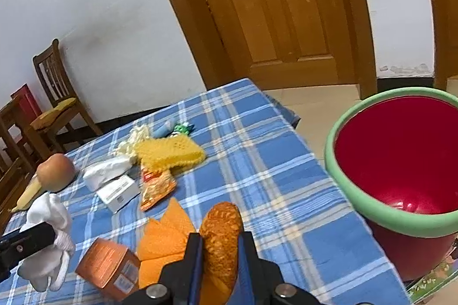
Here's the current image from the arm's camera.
How far is the white cloth at (50, 249) away from the banana at (28, 195)?
They're about 35.0 cm apart.

Tell me how wide the tissue box at (119, 192) is.
Approximately 5.0 cm.

How distant is the snack packet at (156, 190) from the crumpled orange wrapper at (222, 240)?
It's about 21.2 cm.

In the actual world, the tissue box at (119, 192) is how far from the apple at (56, 171)?
Just about 18.0 cm.

